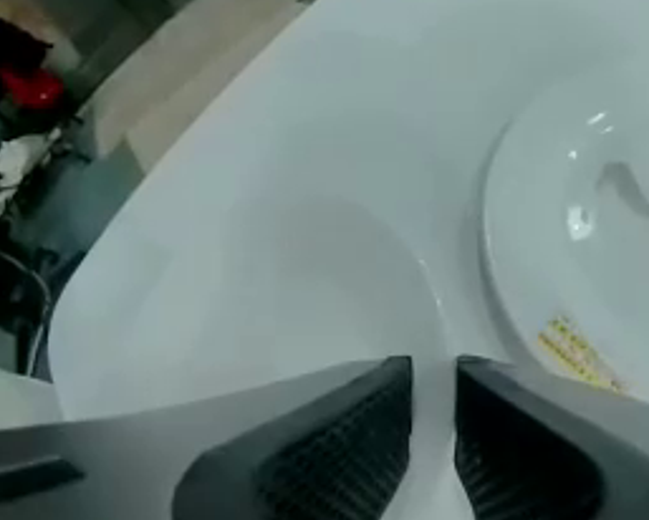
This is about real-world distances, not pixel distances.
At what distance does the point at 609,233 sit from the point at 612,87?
3.00 inches

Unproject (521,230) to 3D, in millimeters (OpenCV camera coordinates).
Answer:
(76, -9, 135)

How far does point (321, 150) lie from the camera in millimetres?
197

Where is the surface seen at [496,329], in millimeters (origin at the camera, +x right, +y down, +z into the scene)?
(62, 28, 133)

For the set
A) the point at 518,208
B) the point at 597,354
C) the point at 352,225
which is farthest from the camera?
the point at 352,225

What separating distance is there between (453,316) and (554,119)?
9.7 cm

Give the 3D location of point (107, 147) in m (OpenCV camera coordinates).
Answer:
(-1.079, -0.490, 1.787)

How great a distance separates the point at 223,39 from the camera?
5.592 ft

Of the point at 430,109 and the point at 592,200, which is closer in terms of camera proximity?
the point at 592,200

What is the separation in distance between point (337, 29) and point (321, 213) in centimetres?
14.0

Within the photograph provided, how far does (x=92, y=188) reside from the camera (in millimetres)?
1725

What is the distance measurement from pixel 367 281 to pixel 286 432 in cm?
9.2

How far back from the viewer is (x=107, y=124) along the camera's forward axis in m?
1.88

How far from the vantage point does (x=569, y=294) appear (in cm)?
12.1

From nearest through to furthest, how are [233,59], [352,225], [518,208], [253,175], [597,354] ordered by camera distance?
[597,354] → [518,208] → [352,225] → [253,175] → [233,59]

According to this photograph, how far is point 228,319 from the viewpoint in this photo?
19.0 centimetres

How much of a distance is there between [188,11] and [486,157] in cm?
251.0

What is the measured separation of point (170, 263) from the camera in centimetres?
21.9

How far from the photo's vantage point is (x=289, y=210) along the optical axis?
0.19 metres

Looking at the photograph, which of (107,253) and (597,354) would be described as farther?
(107,253)

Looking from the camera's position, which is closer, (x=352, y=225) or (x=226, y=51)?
(x=352, y=225)

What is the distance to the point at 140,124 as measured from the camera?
67.83 inches

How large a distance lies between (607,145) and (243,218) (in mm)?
181
